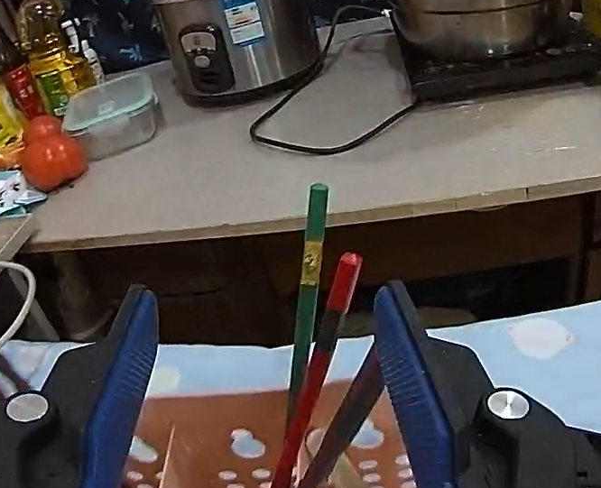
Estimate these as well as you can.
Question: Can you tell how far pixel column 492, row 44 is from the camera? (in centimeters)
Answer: Around 65.0 cm.

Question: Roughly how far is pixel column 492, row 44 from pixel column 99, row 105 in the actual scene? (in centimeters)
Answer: Around 57.2 cm.

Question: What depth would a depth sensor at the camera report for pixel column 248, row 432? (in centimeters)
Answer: Around 26.5 cm.

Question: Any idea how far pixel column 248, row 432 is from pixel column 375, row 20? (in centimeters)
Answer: Around 97.4 cm.

